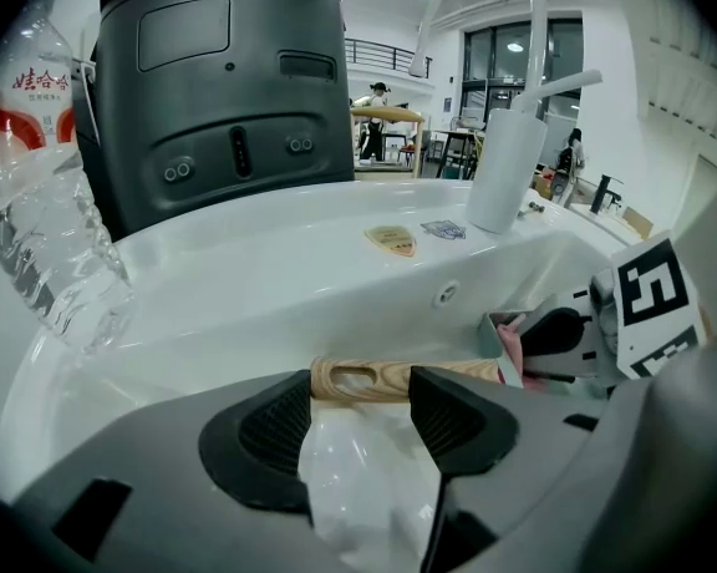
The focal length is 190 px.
> Where along the depth axis is the handle at (386, 378), counting from the camera?
Roughly 9.8 cm.
> Estimate the distance from the camera to the surface at (323, 222).
15.1 cm.
> camera to the surface at (463, 249) distance pls
I'd say 13.5 cm.
> How far away from the viewer does the surface at (489, 289) sit?
17.1 cm, roughly.
> Give an estimate of the distance between the handle at (386, 378) and the surface at (243, 250).
Straight line: 12.9 cm.
> Is the surface at (452, 151) more remote from the camera than the surface at (243, 250)? Return a boolean.
True
